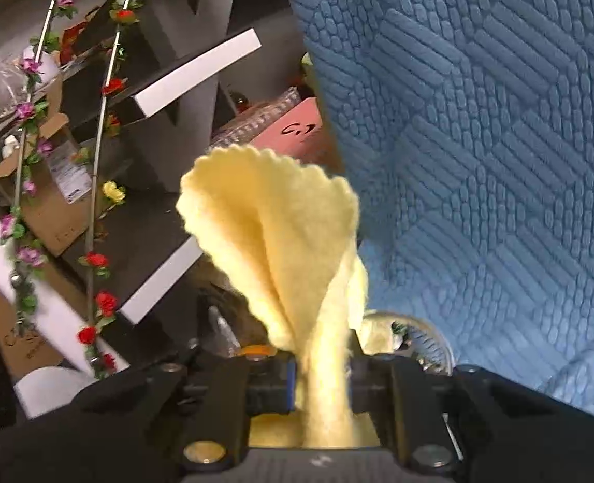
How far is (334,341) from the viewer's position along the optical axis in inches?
4.21

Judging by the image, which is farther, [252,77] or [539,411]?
[252,77]

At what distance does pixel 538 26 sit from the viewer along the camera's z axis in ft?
0.585

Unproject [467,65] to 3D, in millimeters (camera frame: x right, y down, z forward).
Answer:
(115, -122, 226)

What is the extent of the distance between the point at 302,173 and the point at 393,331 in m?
0.080

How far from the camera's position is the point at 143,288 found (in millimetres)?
500

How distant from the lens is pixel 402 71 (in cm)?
25.5

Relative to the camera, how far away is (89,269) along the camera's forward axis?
0.436m

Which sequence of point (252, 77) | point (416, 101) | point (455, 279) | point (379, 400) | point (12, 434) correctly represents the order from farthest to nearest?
point (252, 77) > point (455, 279) > point (416, 101) > point (379, 400) > point (12, 434)

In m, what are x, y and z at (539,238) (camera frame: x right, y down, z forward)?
(0.182, -0.003, 0.250)

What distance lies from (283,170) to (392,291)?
24.0 cm

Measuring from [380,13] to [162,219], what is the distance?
0.507 meters

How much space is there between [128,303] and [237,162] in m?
0.413

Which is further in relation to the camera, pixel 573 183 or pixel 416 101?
pixel 416 101

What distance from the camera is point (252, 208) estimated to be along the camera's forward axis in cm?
14.2

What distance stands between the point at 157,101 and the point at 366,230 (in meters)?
0.322

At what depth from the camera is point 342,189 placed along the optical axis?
134 millimetres

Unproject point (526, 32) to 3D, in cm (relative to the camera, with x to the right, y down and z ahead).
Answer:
(14.2, -13.3, 18.6)

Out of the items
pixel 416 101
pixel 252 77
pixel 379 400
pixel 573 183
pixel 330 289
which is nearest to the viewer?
pixel 379 400

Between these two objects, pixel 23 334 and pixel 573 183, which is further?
pixel 23 334

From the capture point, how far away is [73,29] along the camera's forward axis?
940mm

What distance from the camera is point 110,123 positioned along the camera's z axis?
42.9cm

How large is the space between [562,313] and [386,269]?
0.559 feet
